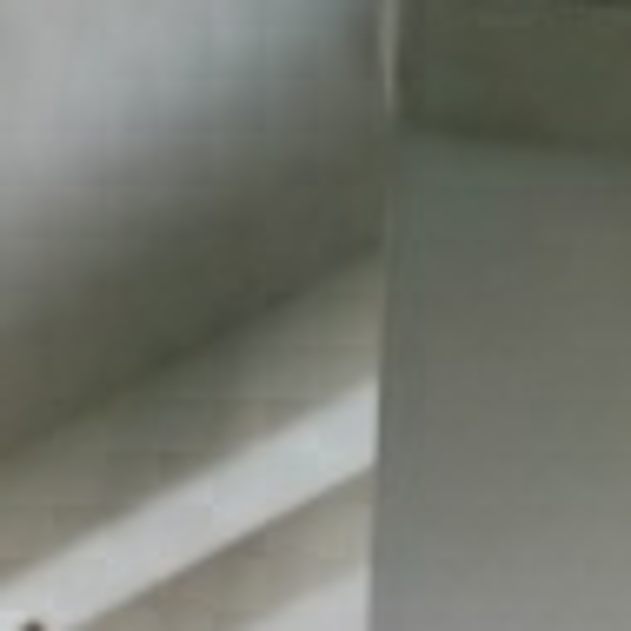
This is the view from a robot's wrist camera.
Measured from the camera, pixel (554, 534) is 2.5 inches away.
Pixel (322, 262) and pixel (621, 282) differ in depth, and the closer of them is pixel (621, 282).
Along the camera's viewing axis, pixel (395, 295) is 2.4 inches out.
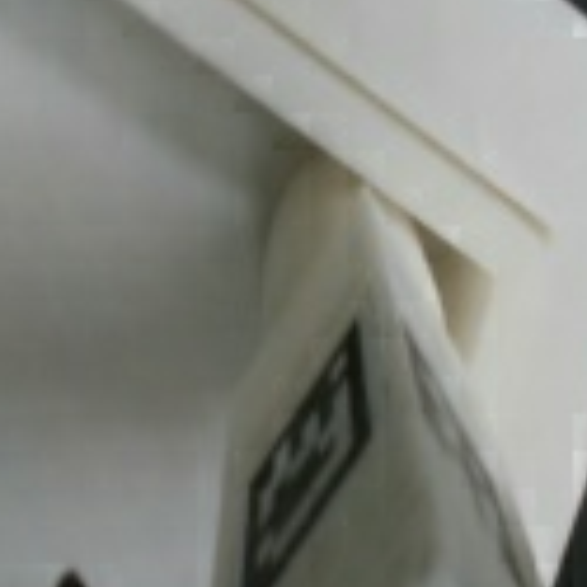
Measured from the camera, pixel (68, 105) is 5.7 inches away.
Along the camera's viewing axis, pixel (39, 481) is 6.3 inches out.
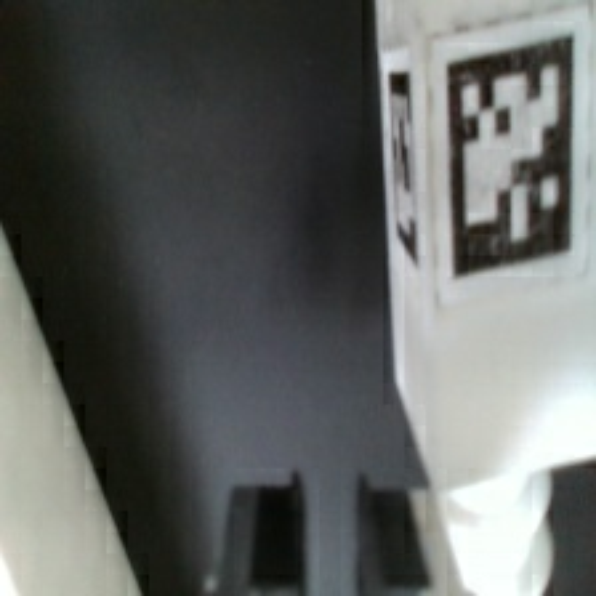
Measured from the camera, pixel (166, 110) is 3.7 inches away.
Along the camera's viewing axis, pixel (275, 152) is 3.8 inches out.
